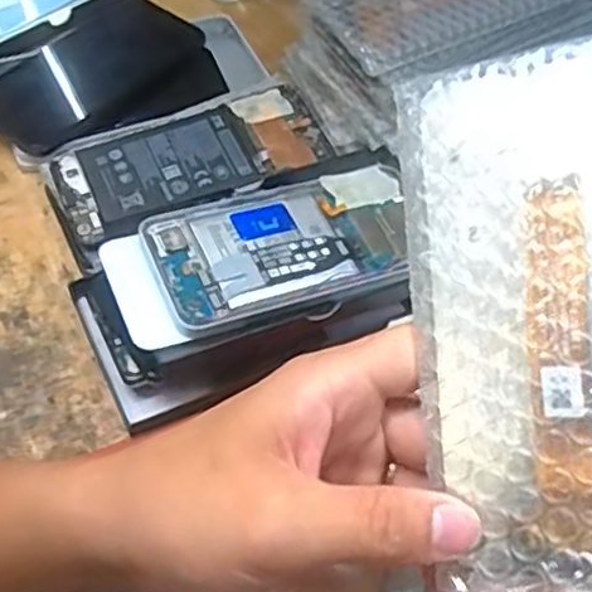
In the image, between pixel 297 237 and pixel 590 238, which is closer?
pixel 590 238

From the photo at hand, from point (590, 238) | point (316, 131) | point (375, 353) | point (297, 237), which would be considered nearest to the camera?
point (590, 238)

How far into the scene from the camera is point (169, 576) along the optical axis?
24.5 centimetres

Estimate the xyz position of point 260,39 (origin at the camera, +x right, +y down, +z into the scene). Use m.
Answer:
(-0.028, -0.197, 0.599)

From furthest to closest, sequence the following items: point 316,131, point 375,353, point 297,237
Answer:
1. point 316,131
2. point 297,237
3. point 375,353

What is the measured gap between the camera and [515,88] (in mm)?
253

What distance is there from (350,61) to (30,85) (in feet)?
0.685

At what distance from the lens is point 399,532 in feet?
0.785

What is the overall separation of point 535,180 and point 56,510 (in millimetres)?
186

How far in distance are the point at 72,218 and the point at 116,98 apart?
10.6cm

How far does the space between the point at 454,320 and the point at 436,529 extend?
64 millimetres

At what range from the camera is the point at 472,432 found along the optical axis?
253mm

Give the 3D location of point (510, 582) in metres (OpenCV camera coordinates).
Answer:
(0.064, 0.086, 0.246)

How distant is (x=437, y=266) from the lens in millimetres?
262

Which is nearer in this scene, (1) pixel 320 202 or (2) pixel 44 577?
(2) pixel 44 577

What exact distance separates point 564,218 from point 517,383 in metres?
0.052

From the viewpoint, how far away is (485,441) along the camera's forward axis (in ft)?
0.824

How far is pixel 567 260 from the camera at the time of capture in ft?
0.794

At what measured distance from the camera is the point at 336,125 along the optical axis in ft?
1.614

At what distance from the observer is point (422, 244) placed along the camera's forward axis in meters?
0.267

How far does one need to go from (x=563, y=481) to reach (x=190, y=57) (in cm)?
41.5

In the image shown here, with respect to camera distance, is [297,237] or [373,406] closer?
[373,406]

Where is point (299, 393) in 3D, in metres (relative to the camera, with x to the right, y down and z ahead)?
(0.001, 0.031, 0.259)
